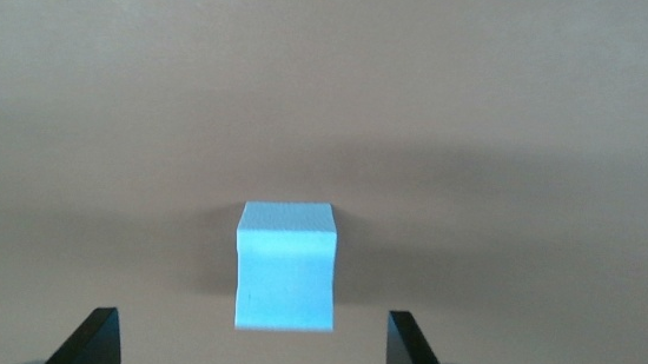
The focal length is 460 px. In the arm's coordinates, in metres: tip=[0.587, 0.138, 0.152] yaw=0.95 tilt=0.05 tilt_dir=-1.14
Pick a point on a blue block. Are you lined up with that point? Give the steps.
Blue block: pixel (286, 238)
Going straight down, the gripper lands at: (272, 224)
Offset right in the image ≈ 0.008 m
Offset up in the image ≈ -0.005 m
Image right, in the arm's axes = (cos(yaw), sin(yaw)) = (cos(0.95), sin(0.95)) = (0.582, 0.813)
Image up, in the arm's axes = (-sin(yaw), cos(yaw)) = (-0.813, 0.582)
Move = offset right × image right + offset up × image up = 0.008 × (0.582, 0.813) + (-0.005) × (-0.813, 0.582) = (0.009, 0.004) m
Goal = tip + move = (0.587, 0.138) + (0.009, 0.004) = (0.596, 0.142) m
Distance to move = √(0.009² + 0.004²) = 0.010 m
Lined up (within 0.02 m)? 0.010 < 0.02, so yes
